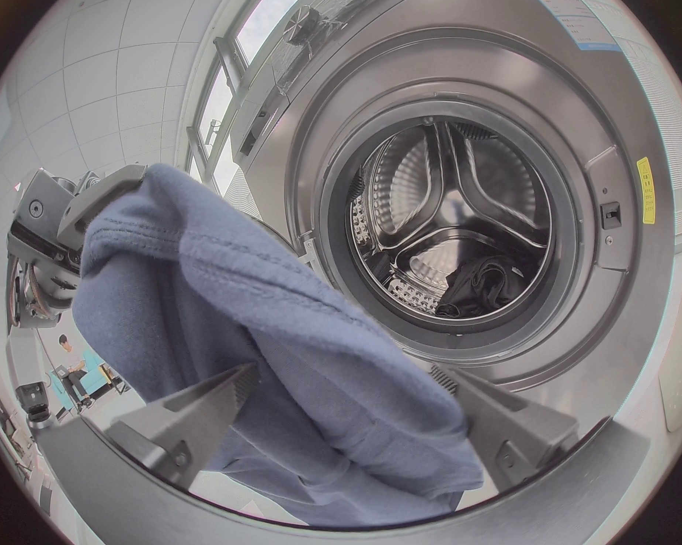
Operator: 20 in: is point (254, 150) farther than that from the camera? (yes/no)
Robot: no
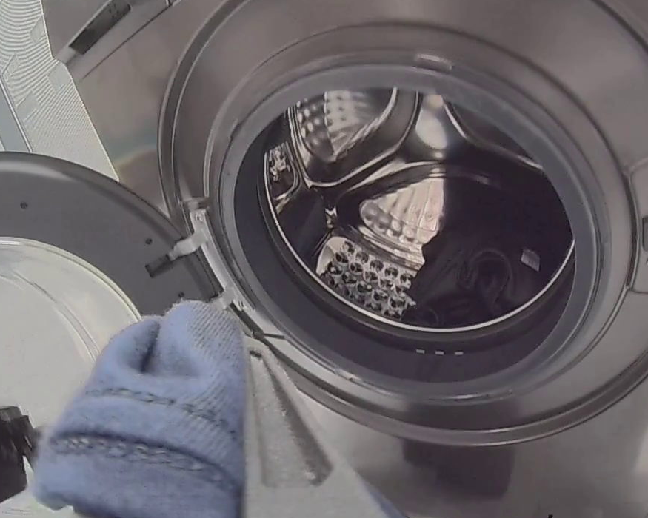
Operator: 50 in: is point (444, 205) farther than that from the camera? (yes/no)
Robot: no
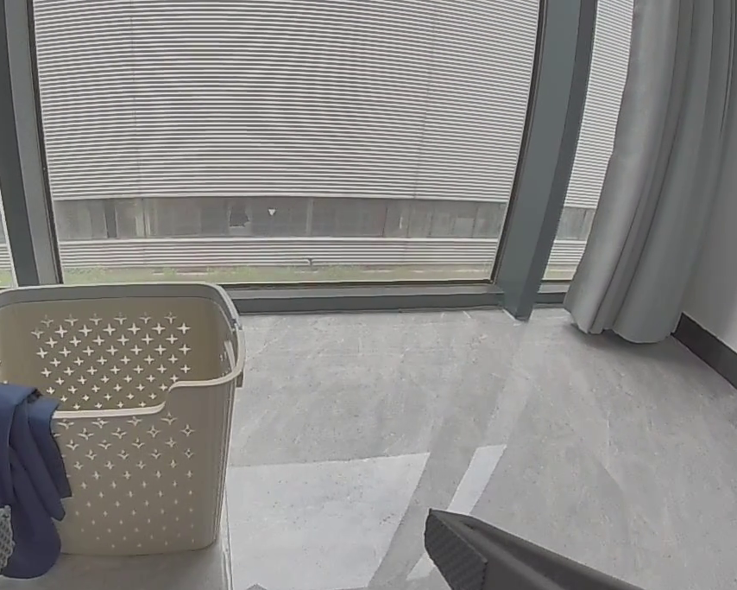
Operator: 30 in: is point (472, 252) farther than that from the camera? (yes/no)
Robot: yes
